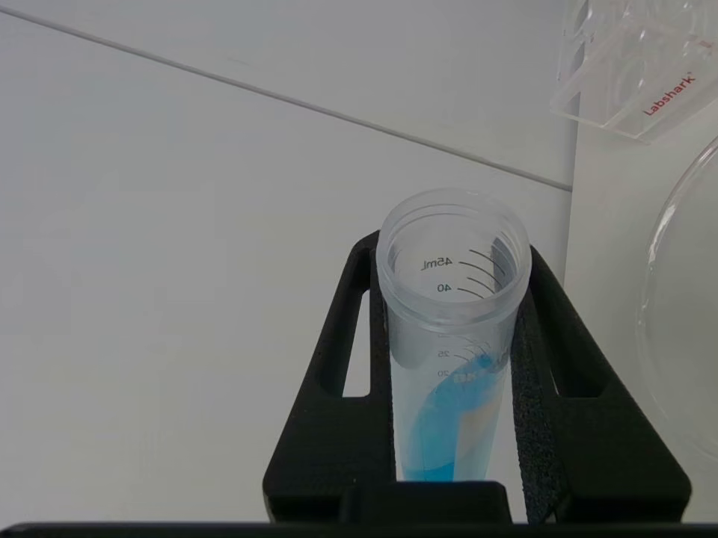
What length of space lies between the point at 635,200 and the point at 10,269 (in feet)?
1.322

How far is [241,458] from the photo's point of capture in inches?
12.18

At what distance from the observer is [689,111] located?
269mm

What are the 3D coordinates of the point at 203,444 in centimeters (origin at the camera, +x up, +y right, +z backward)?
(-10.9, -9.6, -30.8)

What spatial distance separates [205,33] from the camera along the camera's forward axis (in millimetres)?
374

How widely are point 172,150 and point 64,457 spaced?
8.04 inches

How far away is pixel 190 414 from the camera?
12.25 inches

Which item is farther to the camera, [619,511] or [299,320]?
[299,320]

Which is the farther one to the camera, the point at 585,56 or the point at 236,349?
the point at 236,349

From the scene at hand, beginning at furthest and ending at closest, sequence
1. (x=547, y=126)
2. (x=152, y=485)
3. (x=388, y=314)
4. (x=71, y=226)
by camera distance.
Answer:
(x=547, y=126) → (x=71, y=226) → (x=152, y=485) → (x=388, y=314)

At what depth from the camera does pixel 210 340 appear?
0.324 metres

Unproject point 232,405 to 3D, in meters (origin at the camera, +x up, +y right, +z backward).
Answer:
(-0.087, -0.080, -0.317)

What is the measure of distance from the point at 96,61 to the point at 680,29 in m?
0.370

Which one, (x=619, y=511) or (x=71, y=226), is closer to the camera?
(x=619, y=511)

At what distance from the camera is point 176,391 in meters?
0.313

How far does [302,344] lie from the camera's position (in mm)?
334

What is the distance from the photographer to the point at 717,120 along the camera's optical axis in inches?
9.96

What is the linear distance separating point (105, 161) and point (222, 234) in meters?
0.090

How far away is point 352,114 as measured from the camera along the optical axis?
384mm

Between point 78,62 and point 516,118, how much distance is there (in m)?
0.339

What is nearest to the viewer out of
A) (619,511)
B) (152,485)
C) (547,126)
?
(619,511)

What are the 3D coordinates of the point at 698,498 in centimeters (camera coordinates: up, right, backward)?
(-11.3, 16.6, -22.1)

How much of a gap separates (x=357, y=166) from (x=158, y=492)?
0.255m
